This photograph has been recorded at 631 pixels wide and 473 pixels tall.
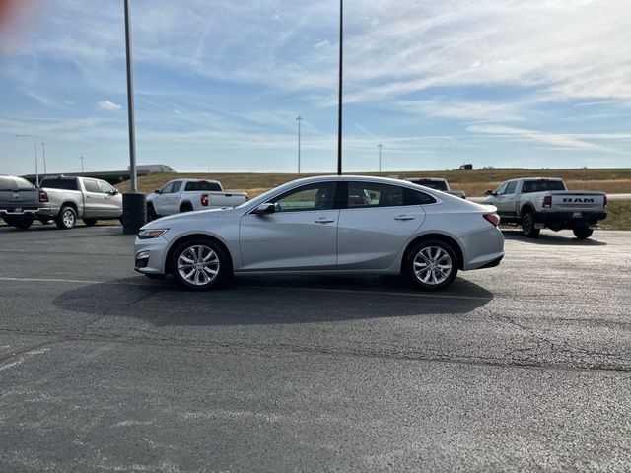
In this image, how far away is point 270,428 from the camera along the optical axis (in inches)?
123

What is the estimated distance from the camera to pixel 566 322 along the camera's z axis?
548cm

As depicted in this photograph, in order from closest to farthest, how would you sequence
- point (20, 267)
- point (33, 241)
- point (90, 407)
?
point (90, 407)
point (20, 267)
point (33, 241)

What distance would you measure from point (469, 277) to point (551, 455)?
5570 mm

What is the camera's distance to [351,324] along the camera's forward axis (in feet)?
17.7

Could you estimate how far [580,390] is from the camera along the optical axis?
145 inches

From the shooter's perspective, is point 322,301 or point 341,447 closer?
point 341,447

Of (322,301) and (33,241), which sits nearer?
(322,301)

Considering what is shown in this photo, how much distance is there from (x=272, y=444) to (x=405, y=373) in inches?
57.5

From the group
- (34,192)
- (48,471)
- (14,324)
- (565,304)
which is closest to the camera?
(48,471)

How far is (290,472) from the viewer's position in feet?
8.71

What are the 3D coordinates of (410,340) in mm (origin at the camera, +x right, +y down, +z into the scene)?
(922, 1009, 4852)

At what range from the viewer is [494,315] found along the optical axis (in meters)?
5.79

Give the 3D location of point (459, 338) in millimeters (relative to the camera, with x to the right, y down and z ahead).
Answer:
(1423, 1005, 4930)

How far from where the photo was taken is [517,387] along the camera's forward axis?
12.3ft

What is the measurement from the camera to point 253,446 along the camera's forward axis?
2908mm

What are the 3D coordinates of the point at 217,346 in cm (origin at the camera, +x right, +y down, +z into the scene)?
(-91, 102, 466)

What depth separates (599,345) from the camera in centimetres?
471

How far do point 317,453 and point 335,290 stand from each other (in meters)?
4.40

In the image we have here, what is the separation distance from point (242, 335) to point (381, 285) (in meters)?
3.12

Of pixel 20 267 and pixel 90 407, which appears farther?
pixel 20 267

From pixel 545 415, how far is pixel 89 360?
3585 mm

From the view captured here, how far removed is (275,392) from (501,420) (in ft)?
5.09
